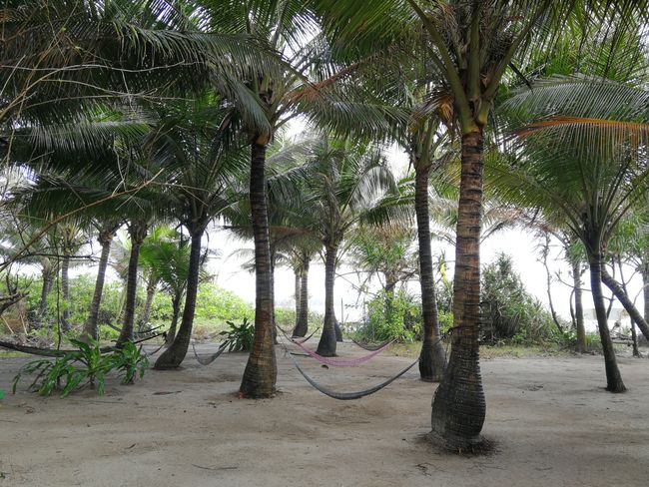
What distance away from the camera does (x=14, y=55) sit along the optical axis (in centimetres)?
390

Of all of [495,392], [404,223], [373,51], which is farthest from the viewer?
[404,223]

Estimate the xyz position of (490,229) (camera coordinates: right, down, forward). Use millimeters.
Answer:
(6131, -534, 17938)

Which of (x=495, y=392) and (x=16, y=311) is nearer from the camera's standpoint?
(x=495, y=392)

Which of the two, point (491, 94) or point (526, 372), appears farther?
point (526, 372)

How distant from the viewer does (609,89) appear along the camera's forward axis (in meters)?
5.89

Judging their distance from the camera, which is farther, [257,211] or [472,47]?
[257,211]

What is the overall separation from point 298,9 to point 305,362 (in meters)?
7.76

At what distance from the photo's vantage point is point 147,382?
773 centimetres

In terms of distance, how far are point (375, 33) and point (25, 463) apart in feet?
17.1

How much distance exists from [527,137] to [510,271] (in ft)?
38.8

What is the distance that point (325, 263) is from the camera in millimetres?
13211

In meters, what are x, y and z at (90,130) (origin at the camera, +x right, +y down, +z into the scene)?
(-3.76, -1.82, 7.80)

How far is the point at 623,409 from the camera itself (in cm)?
614

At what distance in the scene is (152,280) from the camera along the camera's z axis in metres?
18.3

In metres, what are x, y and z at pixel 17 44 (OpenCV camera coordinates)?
(-2.57, -1.67, 4.07)

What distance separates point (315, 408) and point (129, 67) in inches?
181

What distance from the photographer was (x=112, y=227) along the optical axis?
13984 millimetres

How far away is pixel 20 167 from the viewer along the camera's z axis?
8156 mm

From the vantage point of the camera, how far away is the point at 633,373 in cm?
947

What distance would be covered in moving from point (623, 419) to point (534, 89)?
425 cm

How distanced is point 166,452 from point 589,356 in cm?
1248

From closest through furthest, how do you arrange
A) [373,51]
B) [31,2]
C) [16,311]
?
[31,2] < [373,51] < [16,311]
